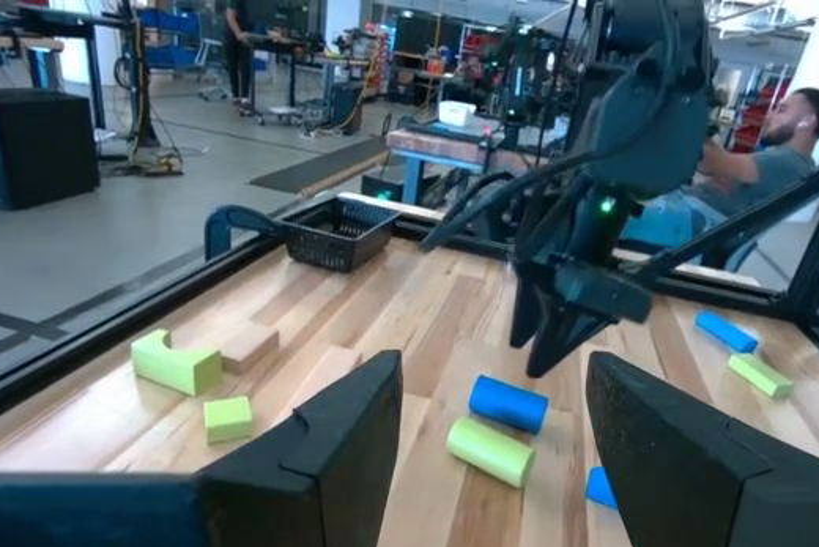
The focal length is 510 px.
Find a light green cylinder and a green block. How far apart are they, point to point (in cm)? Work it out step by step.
Light green cylinder: pixel (490, 450), depth ≈ 36.9 cm
Green block: pixel (186, 371), depth ≈ 39.2 cm
Difference in the image plane ≈ 23.9 cm
Depth difference = 39.2 − 36.9 = 2.3 cm
Straight-line distance = √(difference in the image plane² + depth difference²) = √(23.9² + 2.3²) = 24.0 cm
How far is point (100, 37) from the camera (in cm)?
397.0
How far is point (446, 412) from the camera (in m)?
0.434
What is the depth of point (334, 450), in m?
0.064
